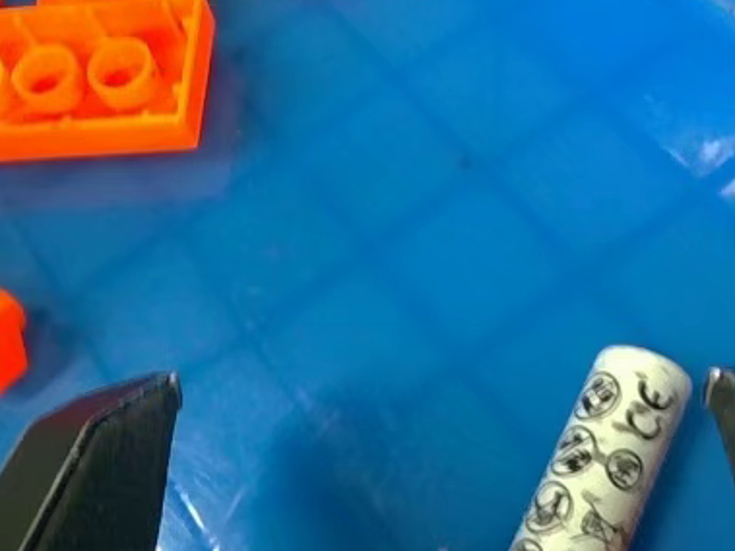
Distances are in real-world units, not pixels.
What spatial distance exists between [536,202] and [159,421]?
76 mm

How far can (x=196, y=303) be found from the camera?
133 mm

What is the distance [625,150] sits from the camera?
13.8 centimetres

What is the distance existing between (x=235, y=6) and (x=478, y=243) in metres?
0.075

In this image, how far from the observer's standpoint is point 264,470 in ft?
0.385

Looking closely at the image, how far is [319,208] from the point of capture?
13.9 cm

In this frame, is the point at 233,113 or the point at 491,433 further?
the point at 233,113

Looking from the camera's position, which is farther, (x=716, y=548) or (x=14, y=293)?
(x=14, y=293)

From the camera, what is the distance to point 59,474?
0.222 ft

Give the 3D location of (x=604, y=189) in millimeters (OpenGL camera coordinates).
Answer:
(40, 15, -135)

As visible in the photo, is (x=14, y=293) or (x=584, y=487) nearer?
(x=584, y=487)

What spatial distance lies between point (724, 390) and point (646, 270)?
0.106 ft

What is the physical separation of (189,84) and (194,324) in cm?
4.6

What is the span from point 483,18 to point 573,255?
5.5 cm

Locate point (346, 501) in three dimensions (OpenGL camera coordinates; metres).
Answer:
(-0.003, -0.034, -0.114)

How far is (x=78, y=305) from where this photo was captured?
134mm

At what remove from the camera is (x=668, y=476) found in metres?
0.112

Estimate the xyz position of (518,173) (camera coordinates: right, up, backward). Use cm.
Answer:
(2.7, 1.8, -13.9)

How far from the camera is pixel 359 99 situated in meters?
0.150

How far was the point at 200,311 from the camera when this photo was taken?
0.432 ft

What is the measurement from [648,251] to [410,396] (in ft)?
0.151
